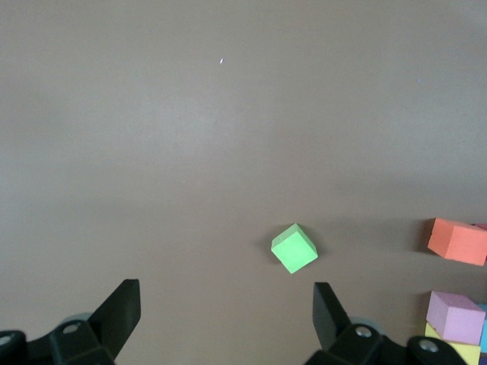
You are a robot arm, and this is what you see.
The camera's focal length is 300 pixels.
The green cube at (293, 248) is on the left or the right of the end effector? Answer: Easy: right.
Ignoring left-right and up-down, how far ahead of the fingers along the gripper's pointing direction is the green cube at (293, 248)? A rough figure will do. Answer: Roughly 14 inches.
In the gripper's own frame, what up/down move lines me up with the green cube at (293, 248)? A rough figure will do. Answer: It's 3 inches down in the gripper's frame.
